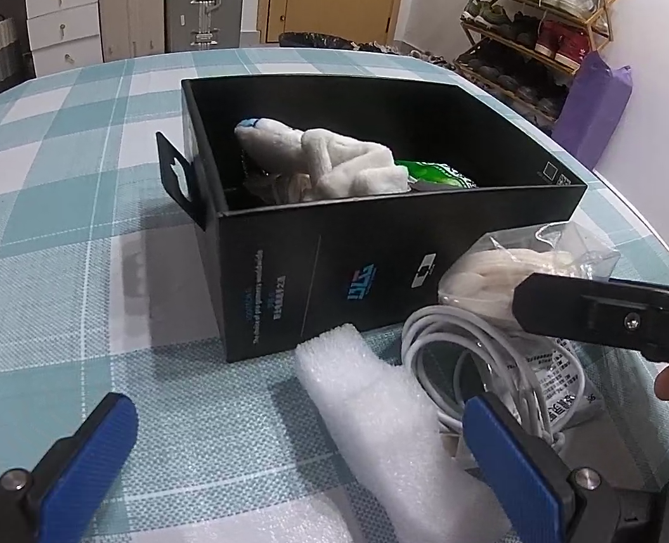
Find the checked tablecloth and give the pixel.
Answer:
(6,267)

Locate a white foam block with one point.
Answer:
(385, 443)

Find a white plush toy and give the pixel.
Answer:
(322, 162)

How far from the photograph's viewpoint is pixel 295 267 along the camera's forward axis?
121mm

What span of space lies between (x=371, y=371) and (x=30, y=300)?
0.526 feet

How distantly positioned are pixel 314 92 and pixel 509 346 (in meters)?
0.160

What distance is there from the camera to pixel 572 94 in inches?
42.90

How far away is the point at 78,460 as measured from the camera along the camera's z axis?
6.8 centimetres

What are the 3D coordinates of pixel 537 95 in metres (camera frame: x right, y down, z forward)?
(0.817, -0.697, 1.284)

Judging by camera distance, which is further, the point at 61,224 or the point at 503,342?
the point at 61,224

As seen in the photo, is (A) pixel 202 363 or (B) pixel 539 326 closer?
(B) pixel 539 326

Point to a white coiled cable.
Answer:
(458,358)

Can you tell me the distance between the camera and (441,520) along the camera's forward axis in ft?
0.300

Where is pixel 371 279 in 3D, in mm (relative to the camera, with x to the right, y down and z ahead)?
(13, 3, 142)

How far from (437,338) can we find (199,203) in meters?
0.101

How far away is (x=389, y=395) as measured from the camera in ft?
0.361

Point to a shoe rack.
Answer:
(532, 7)

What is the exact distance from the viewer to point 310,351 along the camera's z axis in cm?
12.8

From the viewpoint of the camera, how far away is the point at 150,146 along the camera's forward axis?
0.252 m

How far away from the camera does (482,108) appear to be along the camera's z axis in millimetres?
214

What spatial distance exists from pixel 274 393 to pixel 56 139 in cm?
28.1

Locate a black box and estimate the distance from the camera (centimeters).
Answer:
(367, 274), 13.8 centimeters

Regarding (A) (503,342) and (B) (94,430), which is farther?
(A) (503,342)
